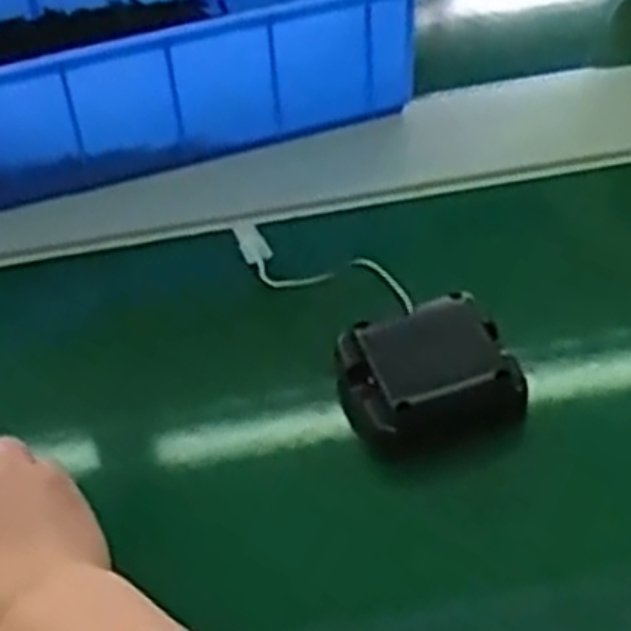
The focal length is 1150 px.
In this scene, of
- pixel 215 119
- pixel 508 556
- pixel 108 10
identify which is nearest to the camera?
pixel 508 556

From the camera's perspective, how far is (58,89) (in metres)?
0.591

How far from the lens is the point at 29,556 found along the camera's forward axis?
0.385 metres

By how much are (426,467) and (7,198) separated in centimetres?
28.8

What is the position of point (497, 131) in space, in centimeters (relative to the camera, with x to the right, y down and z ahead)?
(11.1, -11.2, 69.5)

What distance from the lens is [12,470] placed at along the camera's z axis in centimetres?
43.0

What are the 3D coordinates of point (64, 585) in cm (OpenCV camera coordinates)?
(-8.1, 8.7, 37.2)

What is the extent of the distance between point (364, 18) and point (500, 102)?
118mm

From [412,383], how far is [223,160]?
21.3 cm

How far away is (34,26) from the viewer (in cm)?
75.2

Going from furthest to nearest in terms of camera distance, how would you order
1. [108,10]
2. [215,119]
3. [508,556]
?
1. [108,10]
2. [215,119]
3. [508,556]

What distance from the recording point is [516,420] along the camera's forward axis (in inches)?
19.88

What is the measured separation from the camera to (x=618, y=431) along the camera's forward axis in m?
0.505

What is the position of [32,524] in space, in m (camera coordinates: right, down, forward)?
(-0.099, 0.073, 0.402)

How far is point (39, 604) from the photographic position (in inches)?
14.20

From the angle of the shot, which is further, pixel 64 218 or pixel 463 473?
pixel 64 218

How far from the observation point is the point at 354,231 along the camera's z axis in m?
0.711

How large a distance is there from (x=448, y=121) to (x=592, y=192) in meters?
0.178

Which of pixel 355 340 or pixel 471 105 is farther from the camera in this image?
pixel 471 105

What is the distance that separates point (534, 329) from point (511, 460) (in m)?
0.349

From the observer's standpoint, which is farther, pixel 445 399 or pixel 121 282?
pixel 121 282

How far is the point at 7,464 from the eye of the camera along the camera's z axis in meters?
0.434

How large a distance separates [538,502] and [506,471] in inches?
0.77
